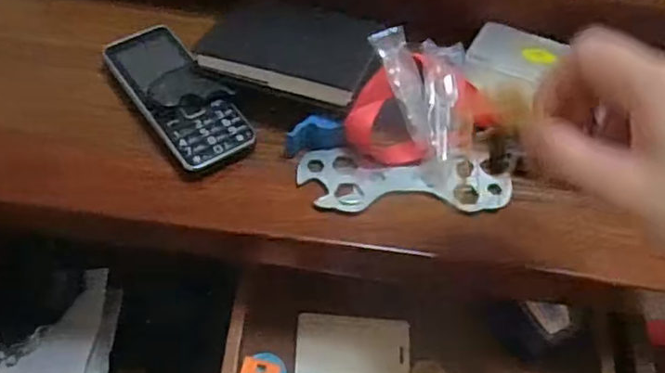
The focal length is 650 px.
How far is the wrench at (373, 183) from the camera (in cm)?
39.2
